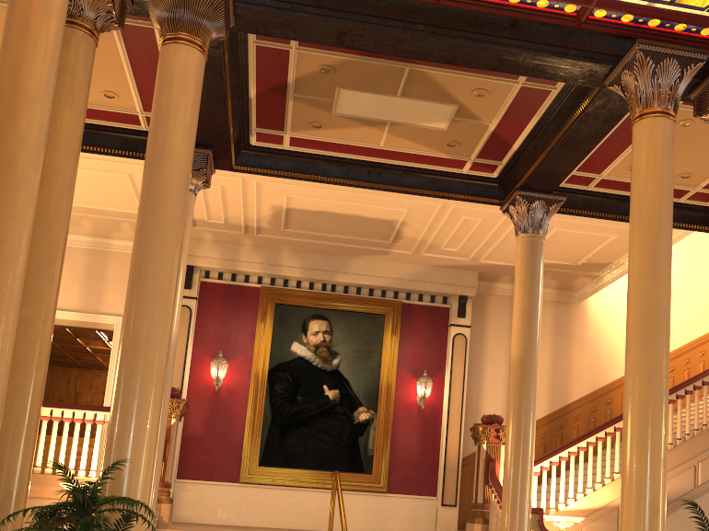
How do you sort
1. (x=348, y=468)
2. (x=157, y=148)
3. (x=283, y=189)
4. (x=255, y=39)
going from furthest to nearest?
(x=348, y=468) → (x=283, y=189) → (x=255, y=39) → (x=157, y=148)

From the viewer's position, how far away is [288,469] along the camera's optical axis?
44.2 feet

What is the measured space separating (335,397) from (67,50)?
8691 millimetres

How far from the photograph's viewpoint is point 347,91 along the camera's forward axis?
28.6 ft

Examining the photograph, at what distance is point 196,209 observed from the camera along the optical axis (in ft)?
41.8

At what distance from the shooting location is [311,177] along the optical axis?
33.6ft

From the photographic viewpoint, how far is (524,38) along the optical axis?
7160 millimetres

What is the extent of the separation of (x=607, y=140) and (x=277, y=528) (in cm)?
795

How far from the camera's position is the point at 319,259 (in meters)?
14.2

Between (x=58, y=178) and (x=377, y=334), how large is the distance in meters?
8.83

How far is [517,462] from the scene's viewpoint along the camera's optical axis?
9.06 m

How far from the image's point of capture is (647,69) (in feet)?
22.6

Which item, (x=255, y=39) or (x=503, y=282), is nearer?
(x=255, y=39)

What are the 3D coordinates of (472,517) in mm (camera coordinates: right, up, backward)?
(1614, -3324, -10186)

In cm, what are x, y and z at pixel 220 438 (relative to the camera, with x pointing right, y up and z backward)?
(-224, -295, -1352)

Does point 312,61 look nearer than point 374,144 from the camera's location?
Yes

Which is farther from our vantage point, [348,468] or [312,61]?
[348,468]

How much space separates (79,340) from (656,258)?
12.1m

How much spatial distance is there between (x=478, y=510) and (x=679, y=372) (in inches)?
273

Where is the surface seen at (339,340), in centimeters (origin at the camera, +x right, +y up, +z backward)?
(-24, -135, -1423)

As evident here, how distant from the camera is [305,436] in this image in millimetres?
13667

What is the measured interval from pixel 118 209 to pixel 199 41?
6.94 m

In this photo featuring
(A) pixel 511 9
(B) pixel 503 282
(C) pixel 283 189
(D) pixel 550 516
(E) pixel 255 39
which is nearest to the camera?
(A) pixel 511 9
